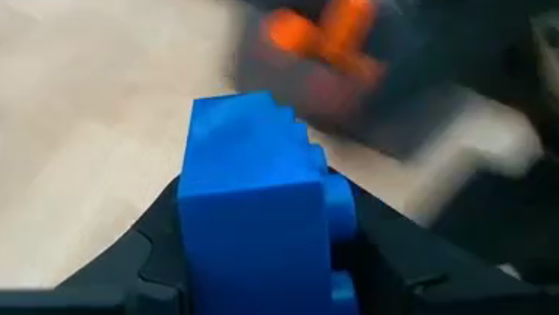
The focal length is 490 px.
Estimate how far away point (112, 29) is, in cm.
43.3
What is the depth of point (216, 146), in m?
0.08
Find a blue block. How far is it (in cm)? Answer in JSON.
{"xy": [255, 229], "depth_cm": 6.8}
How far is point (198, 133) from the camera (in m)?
0.09
